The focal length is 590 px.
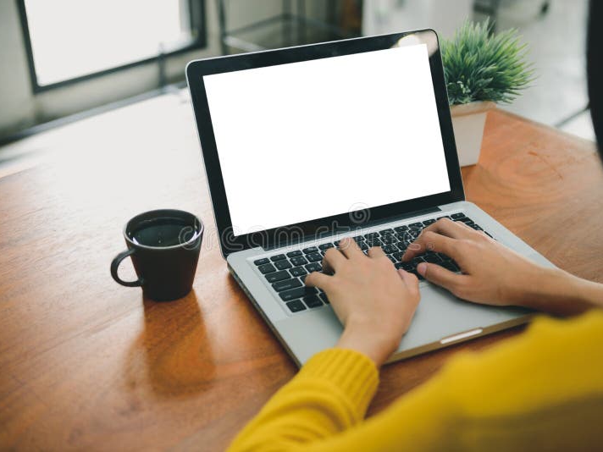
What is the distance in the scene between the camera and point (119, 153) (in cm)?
110

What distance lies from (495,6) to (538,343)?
4.09 m

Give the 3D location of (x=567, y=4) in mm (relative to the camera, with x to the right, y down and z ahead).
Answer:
(2097, -1743, 4630)

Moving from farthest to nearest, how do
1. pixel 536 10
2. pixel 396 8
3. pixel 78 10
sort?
pixel 536 10 → pixel 396 8 → pixel 78 10

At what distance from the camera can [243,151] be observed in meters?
0.80

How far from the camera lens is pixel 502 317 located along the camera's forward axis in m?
0.71

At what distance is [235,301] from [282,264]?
77mm

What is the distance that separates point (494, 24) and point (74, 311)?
2.77 ft

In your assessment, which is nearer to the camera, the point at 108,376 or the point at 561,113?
the point at 108,376

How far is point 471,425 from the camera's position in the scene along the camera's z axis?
0.32 meters

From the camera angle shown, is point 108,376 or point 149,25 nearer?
point 108,376

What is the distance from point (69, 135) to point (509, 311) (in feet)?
7.46

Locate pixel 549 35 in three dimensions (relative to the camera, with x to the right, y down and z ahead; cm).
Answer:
(170, -131, 405)

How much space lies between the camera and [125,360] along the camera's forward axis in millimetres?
665

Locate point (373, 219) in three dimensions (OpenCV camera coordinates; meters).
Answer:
(0.11, -0.01, 0.87)

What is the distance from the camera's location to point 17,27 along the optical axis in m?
2.40

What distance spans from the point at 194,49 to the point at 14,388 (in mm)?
2748

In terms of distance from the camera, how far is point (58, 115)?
106 inches

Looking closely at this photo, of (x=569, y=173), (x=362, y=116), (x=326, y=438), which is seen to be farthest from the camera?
(x=569, y=173)

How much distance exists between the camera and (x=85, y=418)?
23.5 inches

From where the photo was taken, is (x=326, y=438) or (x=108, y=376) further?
(x=108, y=376)

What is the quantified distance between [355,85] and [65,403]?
0.56 metres

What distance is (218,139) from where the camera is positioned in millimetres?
782
